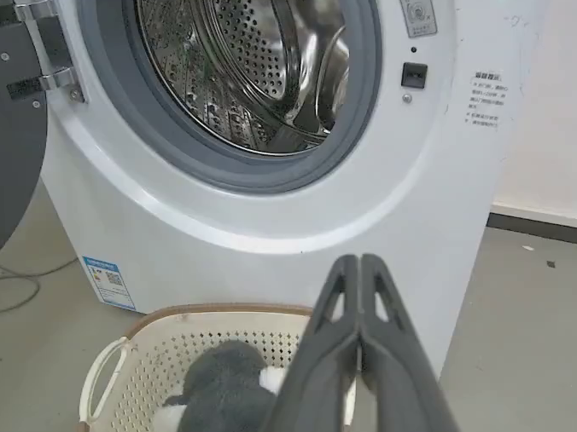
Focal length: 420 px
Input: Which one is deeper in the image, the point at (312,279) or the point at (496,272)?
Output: the point at (496,272)
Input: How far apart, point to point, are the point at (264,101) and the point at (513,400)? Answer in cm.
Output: 70.9 centimetres
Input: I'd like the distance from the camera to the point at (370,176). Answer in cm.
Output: 45.4 centimetres
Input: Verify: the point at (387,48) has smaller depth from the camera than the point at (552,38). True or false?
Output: true
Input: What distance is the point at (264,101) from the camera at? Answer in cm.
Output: 87.2 centimetres
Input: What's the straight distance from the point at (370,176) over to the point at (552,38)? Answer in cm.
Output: 54.1 centimetres
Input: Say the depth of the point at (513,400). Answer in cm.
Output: 58.6 centimetres
